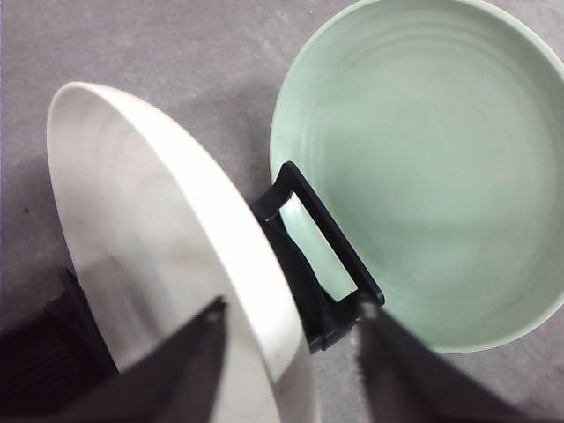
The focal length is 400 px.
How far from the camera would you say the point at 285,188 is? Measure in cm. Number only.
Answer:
27.8
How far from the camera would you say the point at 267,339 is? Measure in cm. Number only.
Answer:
10.0
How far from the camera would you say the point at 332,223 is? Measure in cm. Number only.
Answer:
24.6
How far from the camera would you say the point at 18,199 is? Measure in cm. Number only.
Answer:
29.2
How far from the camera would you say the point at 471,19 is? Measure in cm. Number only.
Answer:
18.3
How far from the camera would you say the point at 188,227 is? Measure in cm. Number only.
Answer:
17.2
